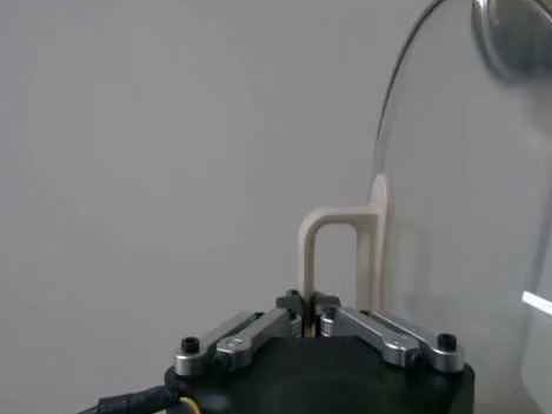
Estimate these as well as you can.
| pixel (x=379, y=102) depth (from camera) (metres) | 0.535 |
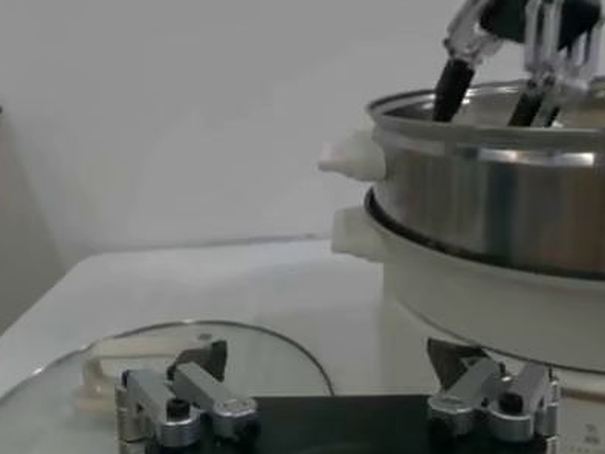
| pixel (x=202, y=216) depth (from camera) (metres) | 0.723 |
